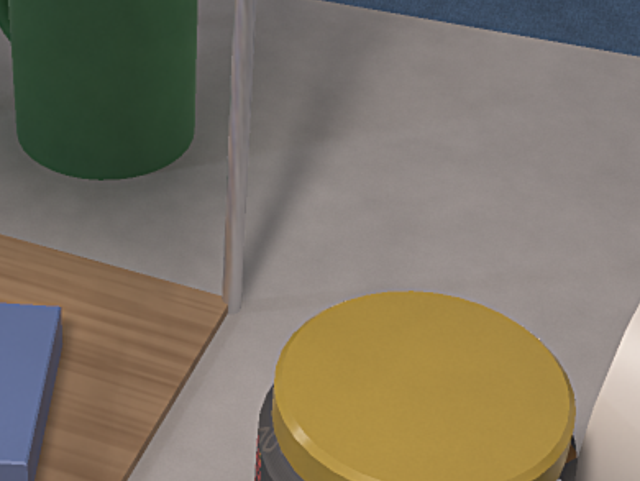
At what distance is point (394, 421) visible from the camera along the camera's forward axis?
398 millimetres

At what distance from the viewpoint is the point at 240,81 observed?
0.573 metres

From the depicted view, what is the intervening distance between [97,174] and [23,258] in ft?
0.233

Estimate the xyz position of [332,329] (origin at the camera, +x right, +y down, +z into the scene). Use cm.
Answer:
(0.3, 2.4, 42.4)

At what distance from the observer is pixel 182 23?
686 mm

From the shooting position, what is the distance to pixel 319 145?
74.6 centimetres

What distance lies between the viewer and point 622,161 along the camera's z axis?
75.2cm

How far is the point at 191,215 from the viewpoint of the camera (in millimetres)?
695

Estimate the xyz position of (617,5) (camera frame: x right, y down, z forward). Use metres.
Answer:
(0.444, -0.351, 2.336)

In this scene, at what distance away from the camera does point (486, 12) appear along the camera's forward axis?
2295 mm

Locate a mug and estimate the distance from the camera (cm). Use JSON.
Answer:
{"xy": [99, 30], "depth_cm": 66.2}

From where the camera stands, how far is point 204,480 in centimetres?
57.0
